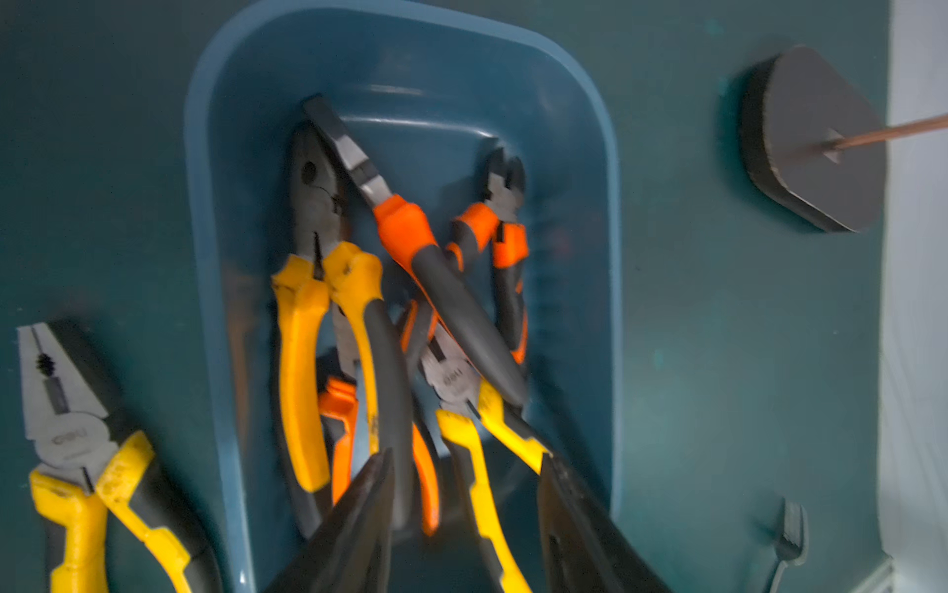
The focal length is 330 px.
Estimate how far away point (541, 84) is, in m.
0.15
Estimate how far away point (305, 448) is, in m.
0.14
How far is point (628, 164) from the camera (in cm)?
24.3
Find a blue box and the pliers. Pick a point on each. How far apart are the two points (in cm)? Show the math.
Blue box: at (436, 81), depth ≈ 15.4 cm
Pliers: at (331, 273), depth ≈ 14.2 cm
Offset across the image ≈ 9.5 cm
Depth offset = 15.4 - 14.2 = 1.2 cm
Straight-line distance = sqrt(offset across the image^2 + depth offset^2) = sqrt(9.5^2 + 1.2^2) = 9.6 cm
